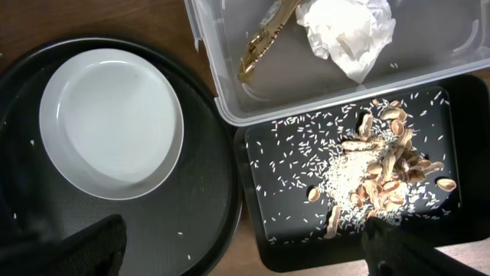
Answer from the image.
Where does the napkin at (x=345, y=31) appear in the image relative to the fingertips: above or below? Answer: The napkin at (x=345, y=31) appears above the fingertips in the image.
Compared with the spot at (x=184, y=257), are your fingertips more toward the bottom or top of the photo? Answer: The fingertips are closer to the top edge than the spot at (x=184, y=257).
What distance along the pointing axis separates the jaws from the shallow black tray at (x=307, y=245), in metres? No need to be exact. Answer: Measured along the approach axis, the fingertips are short of the shallow black tray at (x=307, y=245) by 0.17 m.
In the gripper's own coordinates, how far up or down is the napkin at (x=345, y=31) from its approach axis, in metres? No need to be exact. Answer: The TCP, moving up or down in the tool frame to center on the napkin at (x=345, y=31), needs to go 0.07 m up.
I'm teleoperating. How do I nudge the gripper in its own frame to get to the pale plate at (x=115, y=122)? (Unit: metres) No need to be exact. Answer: In the tool frame, the offset from the fingertips to the pale plate at (x=115, y=122) is 0.17 m left, 0.05 m down and 0.23 m forward.
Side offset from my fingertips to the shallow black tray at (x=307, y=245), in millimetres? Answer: The TCP must translate sideways to align with the shallow black tray at (x=307, y=245), by 85 mm right.
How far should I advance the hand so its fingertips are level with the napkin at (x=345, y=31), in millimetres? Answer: Measured along the approach axis, the fingertips are short of the napkin at (x=345, y=31) by 209 mm.
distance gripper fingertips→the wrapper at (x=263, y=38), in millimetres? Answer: The distance separating the wrapper at (x=263, y=38) from the fingertips is 229 mm.
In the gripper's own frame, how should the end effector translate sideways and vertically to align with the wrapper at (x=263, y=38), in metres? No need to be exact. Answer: To line the gripper up with the wrapper at (x=263, y=38) in its own frame, it should move 0.02 m right and 0.06 m up.
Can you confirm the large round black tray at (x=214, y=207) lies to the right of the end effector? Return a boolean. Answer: false
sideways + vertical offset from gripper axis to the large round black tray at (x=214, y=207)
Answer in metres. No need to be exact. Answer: Aligning the claw with the large round black tray at (x=214, y=207) in the tool frame takes 0.04 m left and 0.15 m down.
